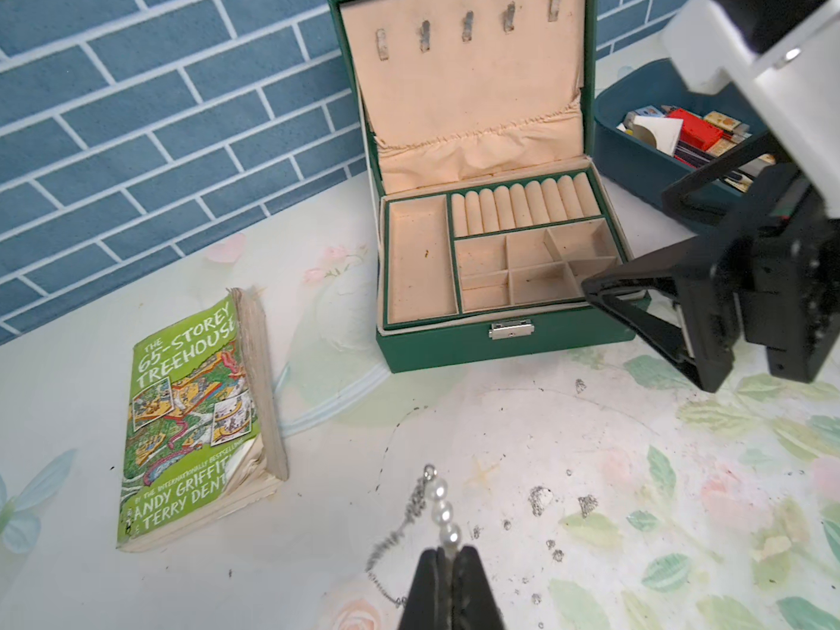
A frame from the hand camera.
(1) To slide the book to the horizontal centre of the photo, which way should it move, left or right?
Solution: right
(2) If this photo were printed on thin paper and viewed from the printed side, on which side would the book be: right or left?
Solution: left
